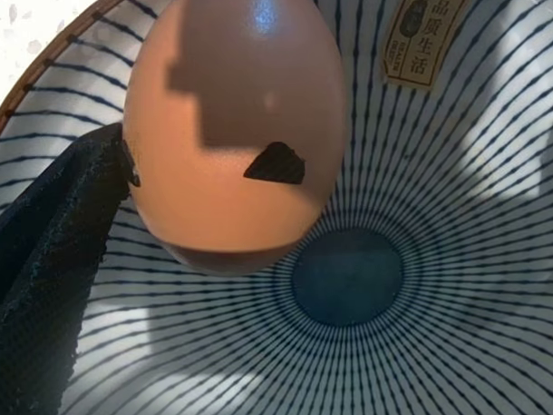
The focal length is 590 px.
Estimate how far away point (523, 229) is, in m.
0.162
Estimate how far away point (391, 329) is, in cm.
17.1
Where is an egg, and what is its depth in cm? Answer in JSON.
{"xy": [234, 120], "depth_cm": 9.5}
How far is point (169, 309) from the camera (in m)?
0.158
